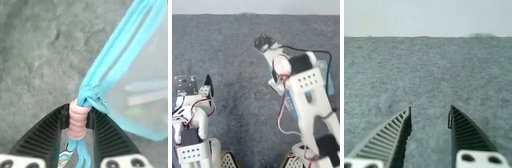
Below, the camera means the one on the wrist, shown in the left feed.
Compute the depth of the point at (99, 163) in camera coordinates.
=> approximately 79 millimetres
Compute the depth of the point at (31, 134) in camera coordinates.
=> approximately 92 millimetres
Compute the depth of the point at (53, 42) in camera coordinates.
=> approximately 238 millimetres
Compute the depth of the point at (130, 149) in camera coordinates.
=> approximately 85 millimetres
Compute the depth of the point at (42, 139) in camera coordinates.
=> approximately 91 millimetres
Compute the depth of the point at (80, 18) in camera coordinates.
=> approximately 232 millimetres
